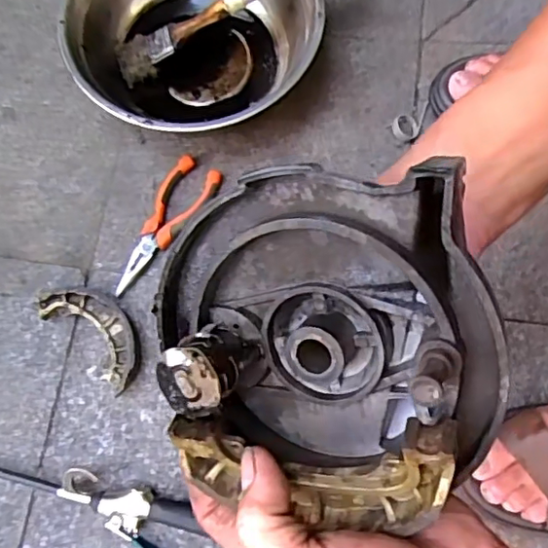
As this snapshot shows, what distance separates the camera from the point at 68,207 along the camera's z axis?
23.44 inches

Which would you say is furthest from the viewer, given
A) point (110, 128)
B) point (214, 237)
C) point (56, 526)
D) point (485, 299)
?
point (110, 128)

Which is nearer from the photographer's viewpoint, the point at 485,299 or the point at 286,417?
the point at 485,299

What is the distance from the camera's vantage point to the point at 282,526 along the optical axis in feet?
0.72

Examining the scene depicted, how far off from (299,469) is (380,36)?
0.53 meters

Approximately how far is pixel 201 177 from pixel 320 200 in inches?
15.31

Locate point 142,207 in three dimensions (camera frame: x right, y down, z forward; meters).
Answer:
(-0.132, -0.066, 0.593)

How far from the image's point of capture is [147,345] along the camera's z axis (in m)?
0.55

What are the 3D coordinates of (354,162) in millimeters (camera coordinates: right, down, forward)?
(83, -115, 607)

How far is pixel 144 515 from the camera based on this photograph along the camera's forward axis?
49.2 cm

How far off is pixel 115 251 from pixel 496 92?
405 millimetres

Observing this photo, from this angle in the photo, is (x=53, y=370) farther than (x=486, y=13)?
No

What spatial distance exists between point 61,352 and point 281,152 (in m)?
0.30

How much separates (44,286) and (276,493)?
414 millimetres

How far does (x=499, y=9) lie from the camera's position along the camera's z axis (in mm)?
633

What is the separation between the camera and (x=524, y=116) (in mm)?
276

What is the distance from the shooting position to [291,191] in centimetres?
23.5

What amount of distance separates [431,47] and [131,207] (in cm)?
36.2

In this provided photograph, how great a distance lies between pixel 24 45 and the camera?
645 millimetres

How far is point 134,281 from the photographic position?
568 mm

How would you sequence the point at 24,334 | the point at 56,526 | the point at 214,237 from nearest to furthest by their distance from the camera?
the point at 214,237
the point at 56,526
the point at 24,334

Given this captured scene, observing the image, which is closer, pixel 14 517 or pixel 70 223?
pixel 14 517

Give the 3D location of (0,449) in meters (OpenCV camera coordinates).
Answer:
(-0.245, 0.157, 0.526)
